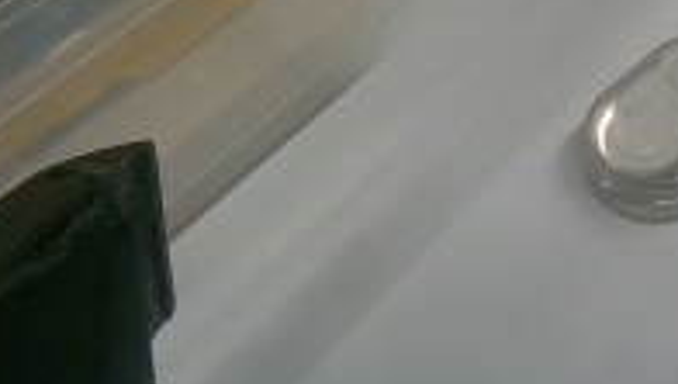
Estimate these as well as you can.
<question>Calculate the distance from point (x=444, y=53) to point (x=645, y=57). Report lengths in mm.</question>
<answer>Looks like 72 mm.</answer>
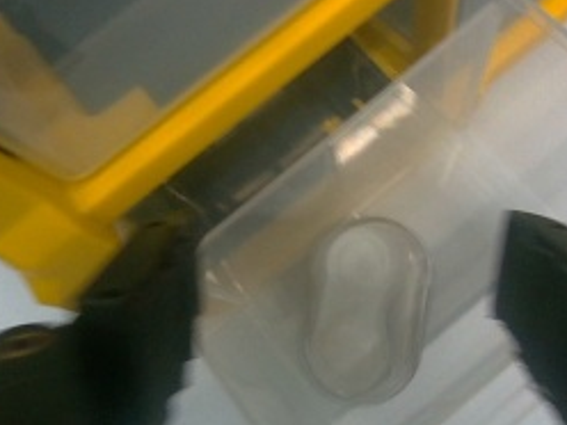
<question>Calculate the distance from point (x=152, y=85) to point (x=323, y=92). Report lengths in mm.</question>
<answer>Looks like 131 mm.</answer>
